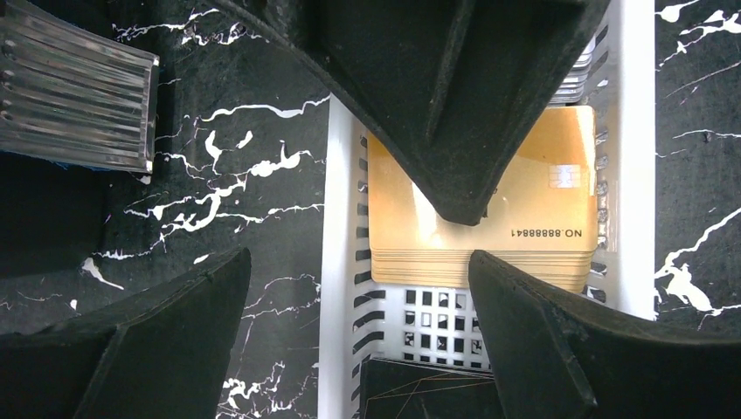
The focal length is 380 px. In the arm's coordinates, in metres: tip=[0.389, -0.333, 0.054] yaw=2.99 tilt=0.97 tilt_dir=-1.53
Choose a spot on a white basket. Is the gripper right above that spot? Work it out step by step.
White basket: pixel (390, 320)
Spot straight below the gripper: (357, 257)
Gap right in the image ≈ 0.008 m
Gap up in the image ≈ -0.030 m
Image right, in the arm's axes = (cos(yaw), sin(yaw)) = (cos(2.99), sin(2.99)) = (-0.989, 0.151)
Image up, in the arm's axes = (-sin(yaw), cos(yaw)) = (-0.151, -0.989)
Move = gap right × image right + gap up × image up = 0.008 × (-0.989, 0.151) + (-0.030) × (-0.151, -0.989) = (-0.003, 0.031) m
Target = tip + move = (0.389, -0.333) + (-0.003, 0.031) = (0.386, -0.302) m
Length of the move = √((-0.003)² + 0.031²) = 0.031 m
Lined up (within 0.02 m)? 0.031 ≥ 0.02, so no
